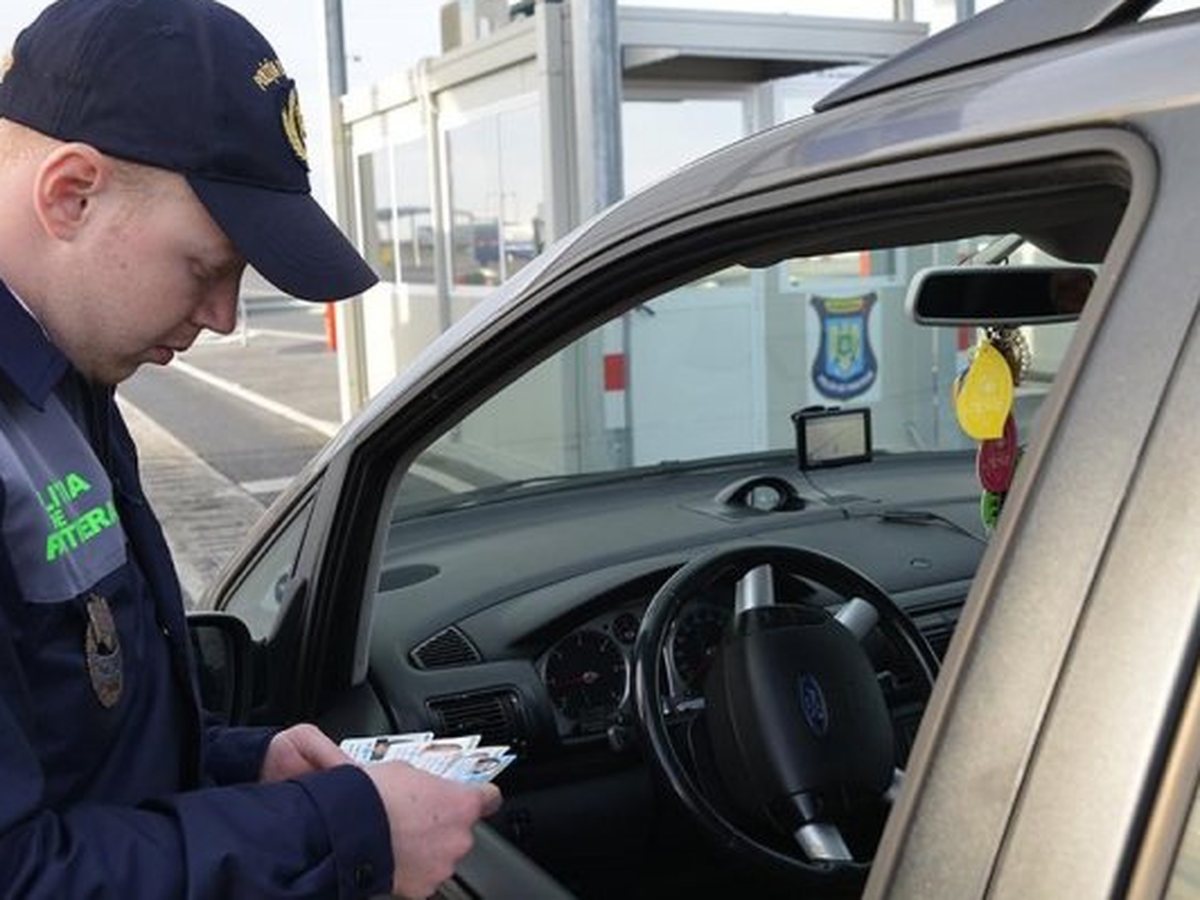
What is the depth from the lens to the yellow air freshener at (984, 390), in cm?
154.5
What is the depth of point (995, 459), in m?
1.94
